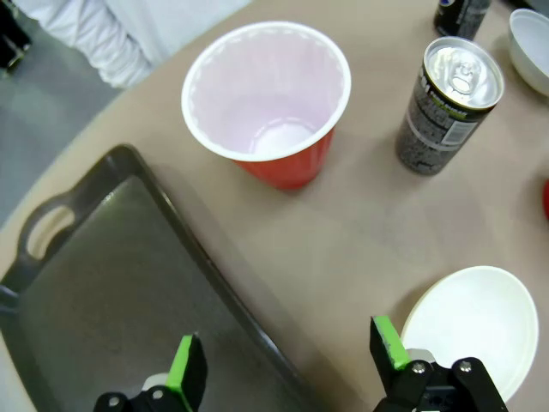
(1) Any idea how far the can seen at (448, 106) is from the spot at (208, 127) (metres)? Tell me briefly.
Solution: The distance from the can seen at (448, 106) to the spot at (208, 127) is 0.14 metres.
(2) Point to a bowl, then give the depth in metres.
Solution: (476, 322), 0.18 metres
